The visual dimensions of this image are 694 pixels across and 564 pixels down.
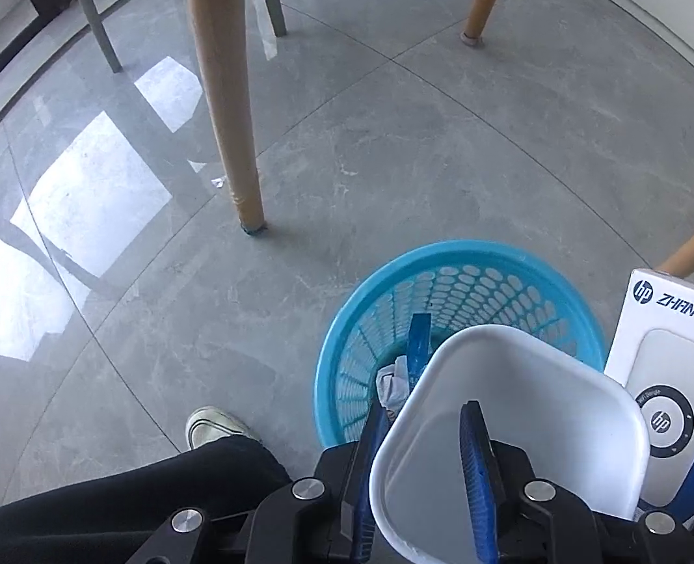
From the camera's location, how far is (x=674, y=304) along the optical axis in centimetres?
11.9

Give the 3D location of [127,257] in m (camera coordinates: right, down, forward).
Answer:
(-0.399, -0.052, 0.643)

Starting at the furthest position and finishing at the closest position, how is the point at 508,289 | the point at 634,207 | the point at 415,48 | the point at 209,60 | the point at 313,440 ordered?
the point at 415,48 > the point at 634,207 > the point at 313,440 > the point at 508,289 > the point at 209,60

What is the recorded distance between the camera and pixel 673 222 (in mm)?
606

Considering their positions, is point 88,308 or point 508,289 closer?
point 508,289

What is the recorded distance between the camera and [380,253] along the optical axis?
0.613m

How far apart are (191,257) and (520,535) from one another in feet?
2.128

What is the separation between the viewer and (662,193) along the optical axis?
0.626 meters

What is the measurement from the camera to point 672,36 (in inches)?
29.65

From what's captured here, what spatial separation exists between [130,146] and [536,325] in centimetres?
81.5

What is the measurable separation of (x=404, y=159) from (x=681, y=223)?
586 millimetres

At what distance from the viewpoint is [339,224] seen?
0.631 metres

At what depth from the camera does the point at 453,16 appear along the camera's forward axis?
79.1 cm

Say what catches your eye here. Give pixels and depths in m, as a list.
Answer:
- blue basket (352, 339): 0.354 m
- grey tiled floor (482, 151): 0.663 m
- white plastic tub (547, 411): 0.096 m

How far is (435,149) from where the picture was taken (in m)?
0.666

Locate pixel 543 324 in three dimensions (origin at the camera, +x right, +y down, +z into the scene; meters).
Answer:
(0.201, 0.042, 0.376)

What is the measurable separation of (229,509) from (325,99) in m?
0.686

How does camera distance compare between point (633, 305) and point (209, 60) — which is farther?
point (209, 60)
